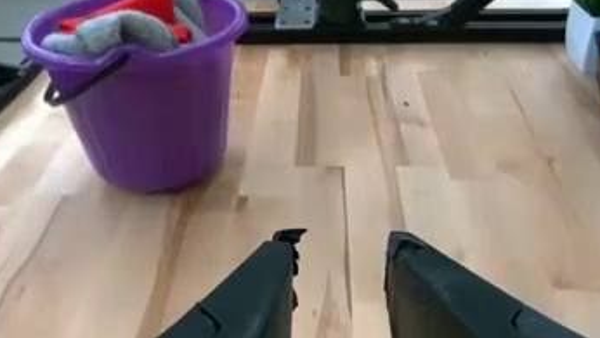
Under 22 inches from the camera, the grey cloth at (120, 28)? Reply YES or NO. YES
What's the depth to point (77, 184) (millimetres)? About 468 millimetres from the camera.
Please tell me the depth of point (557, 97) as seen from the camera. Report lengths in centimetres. 57.6 centimetres or so.
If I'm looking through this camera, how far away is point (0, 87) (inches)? Point (0, 87) sits about 23.3 inches away.
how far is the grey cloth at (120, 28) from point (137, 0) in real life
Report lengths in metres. The distance is about 0.086 metres.
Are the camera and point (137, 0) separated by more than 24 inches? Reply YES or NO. NO
